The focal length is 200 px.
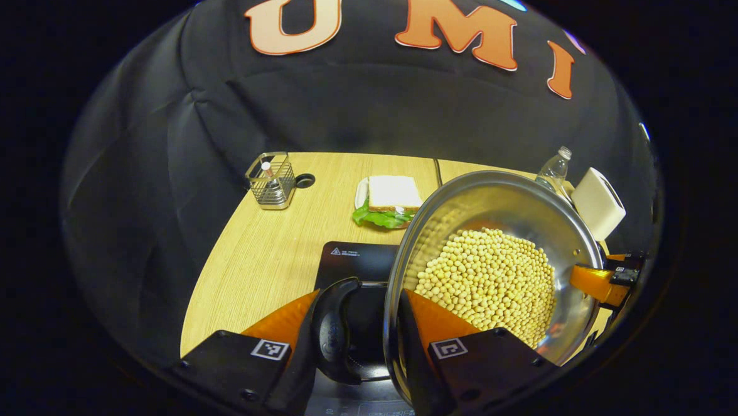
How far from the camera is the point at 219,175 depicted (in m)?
0.49

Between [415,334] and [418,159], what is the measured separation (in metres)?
0.56

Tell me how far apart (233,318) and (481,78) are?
0.81 metres

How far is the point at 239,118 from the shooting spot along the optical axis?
0.45 meters

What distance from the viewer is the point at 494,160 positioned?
0.56m

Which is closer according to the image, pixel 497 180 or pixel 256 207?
pixel 497 180

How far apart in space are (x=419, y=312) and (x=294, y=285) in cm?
23.4

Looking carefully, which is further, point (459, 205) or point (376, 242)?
point (376, 242)

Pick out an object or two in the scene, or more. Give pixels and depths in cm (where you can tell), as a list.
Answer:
- sandwich (390, 202): 37.2 cm
- black induction cooktop (354, 259): 27.6 cm
- small wire basket (272, 180)
- table (251, 252): 31.0 cm

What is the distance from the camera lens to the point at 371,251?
286 millimetres

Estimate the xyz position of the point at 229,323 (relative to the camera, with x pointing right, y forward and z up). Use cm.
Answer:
(-21.6, 20.3, -21.2)

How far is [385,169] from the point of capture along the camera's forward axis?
51.9cm

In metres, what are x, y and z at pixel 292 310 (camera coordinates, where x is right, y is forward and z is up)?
(-0.047, 0.103, -0.073)

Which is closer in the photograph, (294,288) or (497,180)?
(497,180)

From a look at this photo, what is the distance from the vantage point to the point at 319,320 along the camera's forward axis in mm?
102

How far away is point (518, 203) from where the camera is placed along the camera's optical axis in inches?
8.10

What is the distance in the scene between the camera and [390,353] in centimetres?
8.1

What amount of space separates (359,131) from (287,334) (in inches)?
21.93
